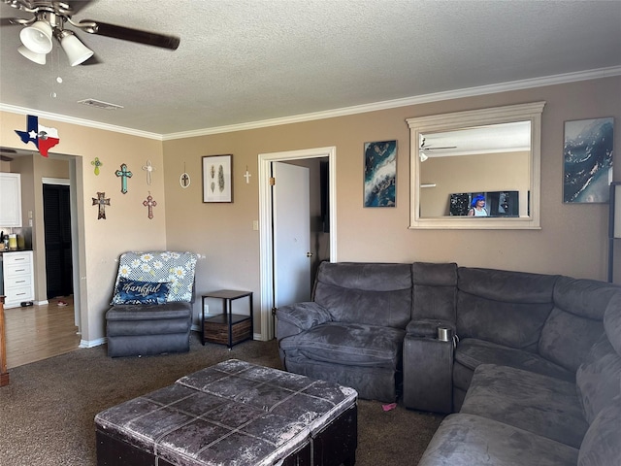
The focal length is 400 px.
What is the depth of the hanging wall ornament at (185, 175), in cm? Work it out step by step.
Edges: (185, 162), (185, 188)
Real size ≈ 33.3 cm
Size in pixels = 188 − 162 = 26 px
Depth = focal length × real size ÷ size in pixels = 400 × 33.3 ÷ 26 = 512.3 cm
